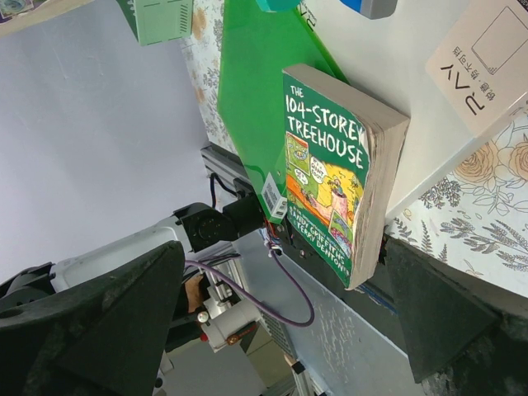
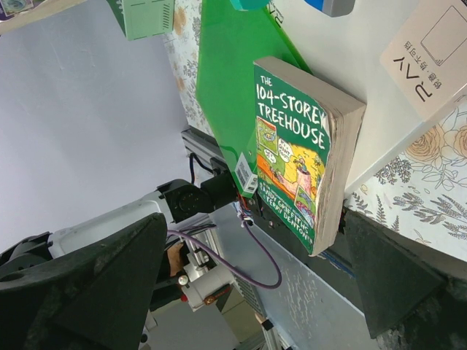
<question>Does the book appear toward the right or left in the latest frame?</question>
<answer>right</answer>
